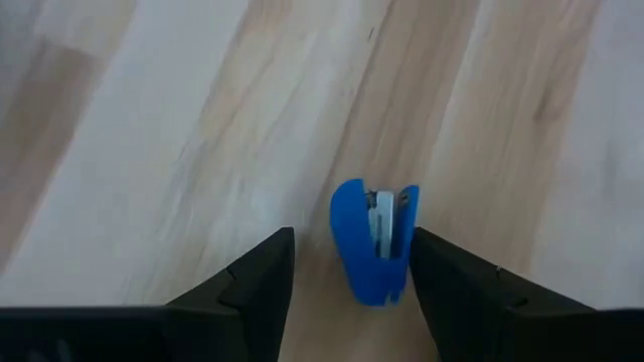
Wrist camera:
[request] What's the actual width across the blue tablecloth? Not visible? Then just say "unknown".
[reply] unknown
